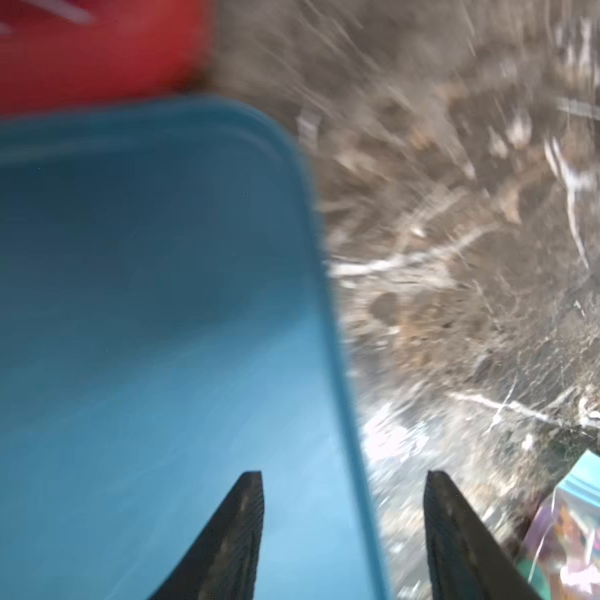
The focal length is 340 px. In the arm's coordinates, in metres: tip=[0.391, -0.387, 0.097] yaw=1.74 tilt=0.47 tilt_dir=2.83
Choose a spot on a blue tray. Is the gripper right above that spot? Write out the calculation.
Blue tray: at (76, 312)
Spot straight below the gripper: (310, 403)
Gap right in the image ≈ -0.096 m
Gap up in the image ≈ 0.044 m
Image right, in the arm's axes = (cos(yaw), sin(yaw)) = (cos(1.74), sin(1.74)) = (-0.168, 0.986)
Image up, in the arm's axes = (-sin(yaw), cos(yaw)) = (-0.986, -0.168)
Move = gap right × image right + gap up × image up = -0.096 × (-0.168, 0.986) + 0.044 × (-0.986, -0.168) = (-0.027, -0.102) m
New position = tip + move = (0.391, -0.387) + (-0.027, -0.102) = (0.364, -0.489) m
Distance to move = √((-0.027)² + (-0.102)²) = 0.106 m
Lined up (within 0.02 m)? 0.106 ≥ 0.02, so no
